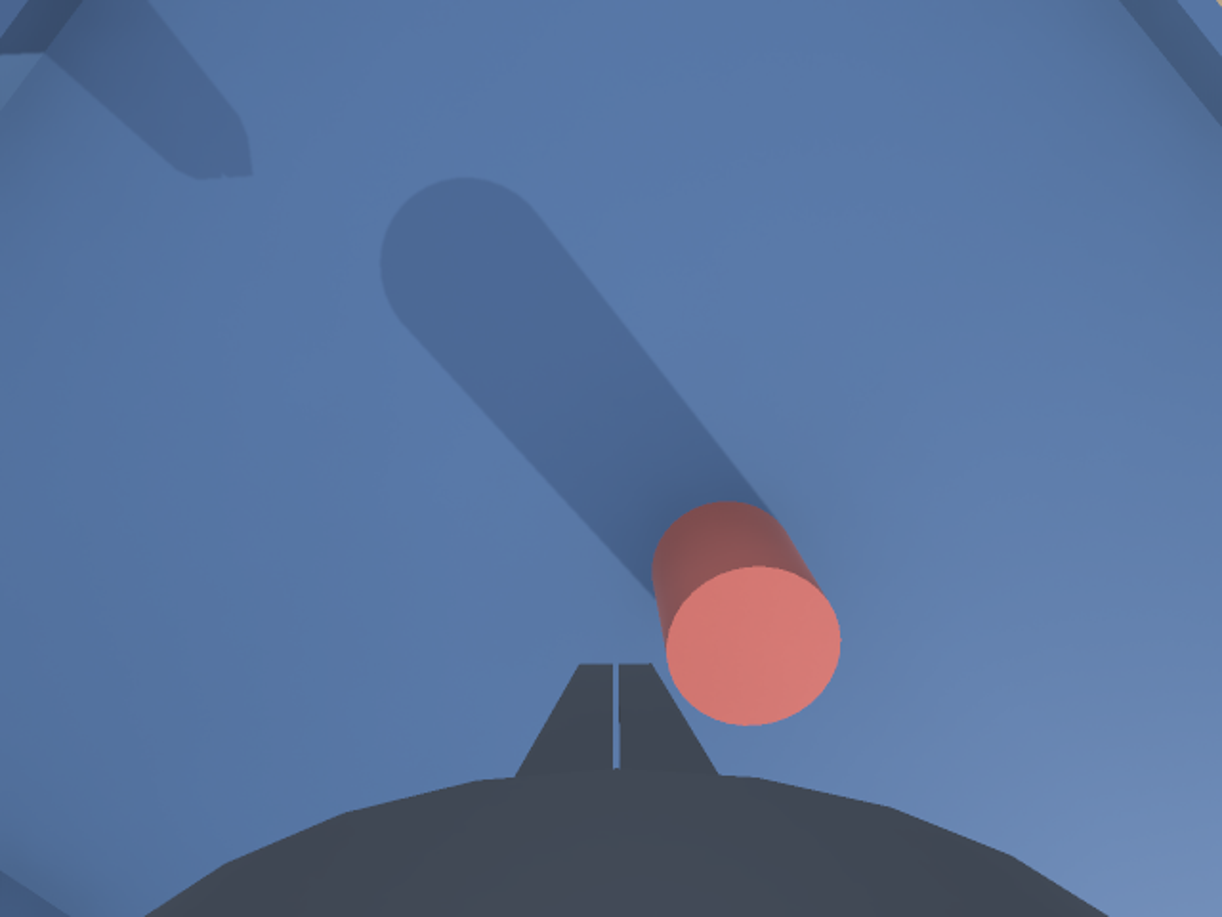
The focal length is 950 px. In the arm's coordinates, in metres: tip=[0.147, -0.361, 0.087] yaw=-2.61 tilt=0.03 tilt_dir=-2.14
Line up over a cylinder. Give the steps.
Cylinder: pixel (741, 616)
Where the gripper would land: (607, 572)
Error right in the image ~ 0.020 m
Error up in the image ~ 0.006 m, after correcting for the viewing angle (in raw pixels, the point is below the landing spot)
Image right, in the arm's axes = (cos(yaw), sin(yaw)) = (cos(-2.61), sin(-2.61)) = (-0.862, -0.507)
Image up, in the arm's axes = (-sin(yaw), cos(yaw)) = (0.507, -0.862)
Move = error right * image right + error up * image up = 0.020 * (-0.862, -0.507) + 0.006 * (0.507, -0.862) = (-0.014, -0.015) m
New position = tip + move = (0.147, -0.361) + (-0.014, -0.015) = (0.133, -0.376) m
Length of the move = sqrt((-0.014)**2 + (-0.015)**2) = 0.021 m
Lined up to begin with (within 0.02 m)? 0.021 >= 0.02, so no
